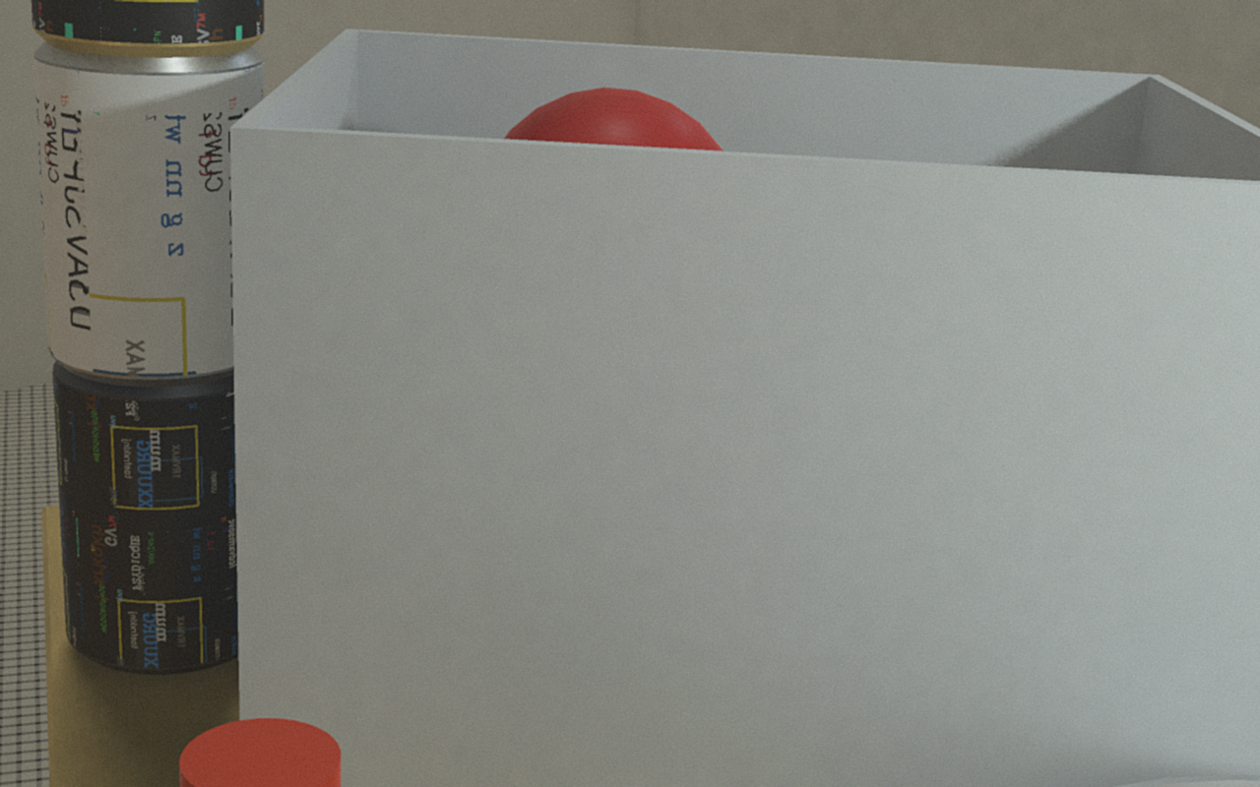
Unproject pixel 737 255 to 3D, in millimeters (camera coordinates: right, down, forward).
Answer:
(29, -37, 471)

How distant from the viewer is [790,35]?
12.957ft

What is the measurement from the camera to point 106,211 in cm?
57.1

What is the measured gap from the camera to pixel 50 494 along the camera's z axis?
9.413ft

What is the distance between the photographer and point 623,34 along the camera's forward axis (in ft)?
13.956

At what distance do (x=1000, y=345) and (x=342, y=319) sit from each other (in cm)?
17.8

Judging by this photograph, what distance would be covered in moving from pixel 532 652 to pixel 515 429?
0.068 metres

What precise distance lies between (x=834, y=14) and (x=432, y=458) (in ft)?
11.502

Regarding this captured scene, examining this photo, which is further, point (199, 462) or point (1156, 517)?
point (199, 462)

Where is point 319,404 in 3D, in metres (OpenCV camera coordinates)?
(-0.085, 0.003, 0.484)

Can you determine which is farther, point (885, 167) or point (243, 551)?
point (243, 551)

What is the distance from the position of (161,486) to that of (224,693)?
0.078 m

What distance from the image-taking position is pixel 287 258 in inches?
18.53

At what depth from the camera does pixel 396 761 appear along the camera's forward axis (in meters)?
0.520

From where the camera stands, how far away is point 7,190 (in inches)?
126.67

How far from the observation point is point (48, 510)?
2.513 feet

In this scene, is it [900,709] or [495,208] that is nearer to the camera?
[495,208]

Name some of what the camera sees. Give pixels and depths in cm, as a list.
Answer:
- can (140, 211): 57.1 cm
